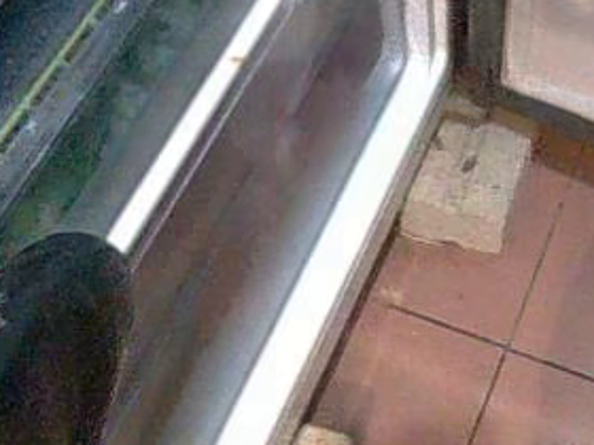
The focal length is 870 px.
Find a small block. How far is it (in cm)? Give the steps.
Location: (465, 185)
Edge pixels: (448, 243), (484, 123)
Size in pixels = sqrt((484 - 448)**2 + (243 - 123)**2) = 125 px
True size ~ 11.1 cm
Depth = focal length * true size / size in pixels = 870 * 11.1 / 125 = 77.3 cm
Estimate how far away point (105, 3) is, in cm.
43.1
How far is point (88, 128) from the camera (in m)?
0.400
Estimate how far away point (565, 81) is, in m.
0.695
